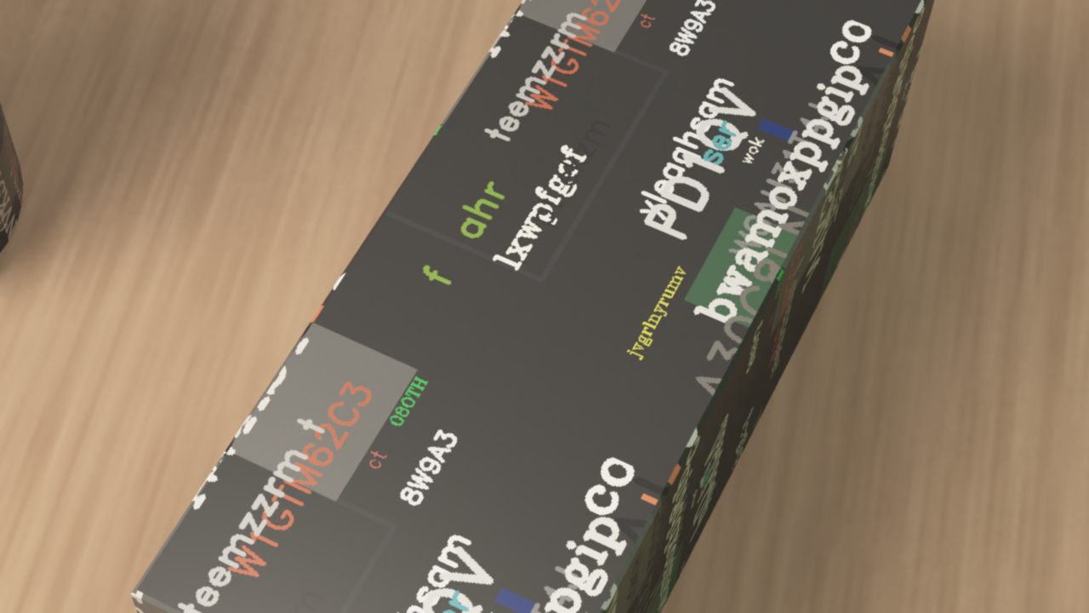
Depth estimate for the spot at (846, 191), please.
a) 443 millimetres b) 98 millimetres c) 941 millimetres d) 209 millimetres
a

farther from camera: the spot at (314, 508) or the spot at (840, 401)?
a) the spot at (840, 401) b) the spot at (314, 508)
a

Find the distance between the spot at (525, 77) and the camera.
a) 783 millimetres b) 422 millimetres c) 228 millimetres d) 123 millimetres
b

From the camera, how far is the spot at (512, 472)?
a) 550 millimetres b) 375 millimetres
b

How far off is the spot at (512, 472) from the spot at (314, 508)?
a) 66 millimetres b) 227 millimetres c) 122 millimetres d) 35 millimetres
d

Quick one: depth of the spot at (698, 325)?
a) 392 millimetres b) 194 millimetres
a

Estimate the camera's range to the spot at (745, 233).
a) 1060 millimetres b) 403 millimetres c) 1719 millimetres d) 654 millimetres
b

